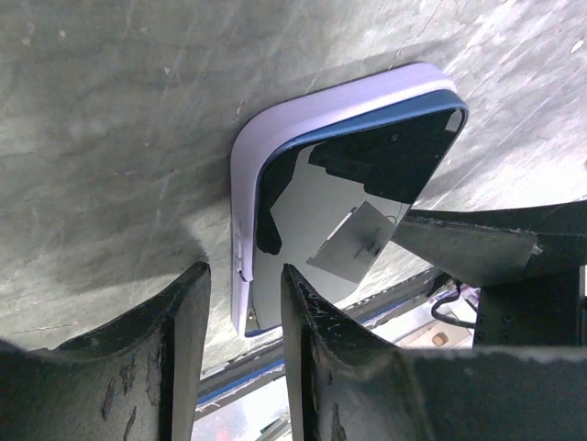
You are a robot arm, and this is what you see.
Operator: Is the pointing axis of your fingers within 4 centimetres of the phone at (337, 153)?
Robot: No.
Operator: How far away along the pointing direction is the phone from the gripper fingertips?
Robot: 0.6 centimetres.
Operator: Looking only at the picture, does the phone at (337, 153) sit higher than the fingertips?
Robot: Yes.
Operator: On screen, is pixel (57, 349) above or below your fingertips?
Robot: Below.
